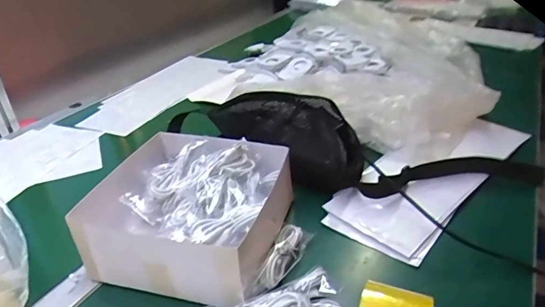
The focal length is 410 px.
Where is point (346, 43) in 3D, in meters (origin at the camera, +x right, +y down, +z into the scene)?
(0.169, -0.251, 0.924)

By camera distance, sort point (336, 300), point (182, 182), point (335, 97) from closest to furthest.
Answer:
point (336, 300)
point (182, 182)
point (335, 97)

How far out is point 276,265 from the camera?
46.5 cm

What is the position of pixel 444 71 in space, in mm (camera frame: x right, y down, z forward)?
(337, -161, 790)

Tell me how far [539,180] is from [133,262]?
575 millimetres

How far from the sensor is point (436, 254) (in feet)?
1.575

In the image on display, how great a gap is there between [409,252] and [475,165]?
22.4 centimetres

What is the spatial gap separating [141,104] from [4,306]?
0.560m

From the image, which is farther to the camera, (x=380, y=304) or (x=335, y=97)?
(x=335, y=97)

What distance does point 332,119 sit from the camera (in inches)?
24.96

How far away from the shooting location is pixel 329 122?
0.633m

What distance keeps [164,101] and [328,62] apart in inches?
14.69

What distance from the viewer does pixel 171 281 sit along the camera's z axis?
0.448 m

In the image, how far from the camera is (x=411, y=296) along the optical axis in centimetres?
34.3

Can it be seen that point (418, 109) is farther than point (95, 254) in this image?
Yes

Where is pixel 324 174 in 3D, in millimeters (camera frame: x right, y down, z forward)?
(77, 31, 598)

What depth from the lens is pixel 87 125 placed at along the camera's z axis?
2.770ft

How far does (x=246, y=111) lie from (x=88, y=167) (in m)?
0.294

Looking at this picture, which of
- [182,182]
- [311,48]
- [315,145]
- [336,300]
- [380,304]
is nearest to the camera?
[380,304]

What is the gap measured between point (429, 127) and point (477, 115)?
4.09 inches

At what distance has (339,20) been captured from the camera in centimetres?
104.7

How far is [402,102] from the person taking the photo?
2.262 ft

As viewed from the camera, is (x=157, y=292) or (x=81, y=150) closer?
(x=157, y=292)
